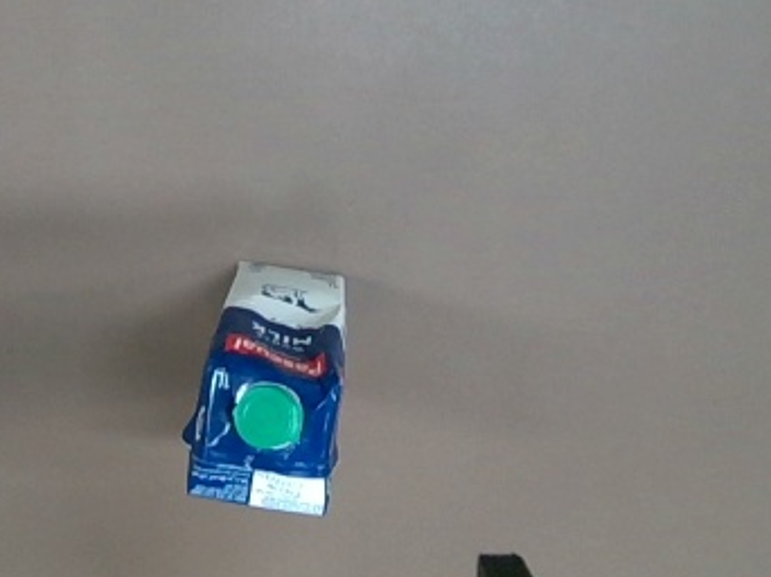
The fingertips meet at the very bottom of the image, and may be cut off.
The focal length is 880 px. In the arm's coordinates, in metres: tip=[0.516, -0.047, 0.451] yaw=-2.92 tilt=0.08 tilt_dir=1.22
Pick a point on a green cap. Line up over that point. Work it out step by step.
Green cap: at (269, 409)
Where the gripper would land: (285, 218)
Error right in the image ≈ -0.002 m
Error up in the image ≈ -0.064 m
Image right, in the arm's axes = (cos(yaw), sin(yaw)) = (cos(-2.92), sin(-2.92)) = (-0.976, -0.220)
Image up, in the arm's axes = (-sin(yaw), cos(yaw)) = (0.220, -0.976)
Move = error right · image right + error up · image up = -0.002 · (-0.976, -0.220) + (-0.064) · (0.220, -0.976) = (-0.012, 0.063) m
New position = tip + move = (0.516, -0.047) + (-0.012, 0.063) = (0.504, 0.016) m
Length of the move = √((-0.012)² + 0.063²) = 0.064 m
Already lined up (within 0.02 m)? 0.064 ≥ 0.02, so no
